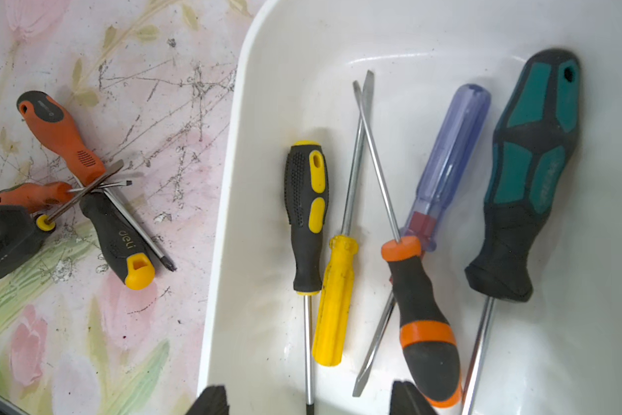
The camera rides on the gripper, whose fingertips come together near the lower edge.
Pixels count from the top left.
Is the plain yellow screwdriver at (336, 303) inside 21 cm of the manipulator's finger tips? Yes or no? Answer: yes
Is it a move to the right to line the TCP up with the orange-ringed black screwdriver at (422, 317)? Yes or no? Answer: yes
Tell me how much farther the gripper must advance to line up with the orange-ringed black screwdriver at (422, 317). Answer: 6.1 cm
What's the left/right, up/down, in/out move that gets the jaws onto the black-and-yellow screwdriver at (306, 214)? Answer: left 0.1 cm, up 0.1 cm and forward 10.9 cm
Work out how far left or right the teal-and-black screwdriver at (524, 168) is from the claw. Answer: right 9.6 cm
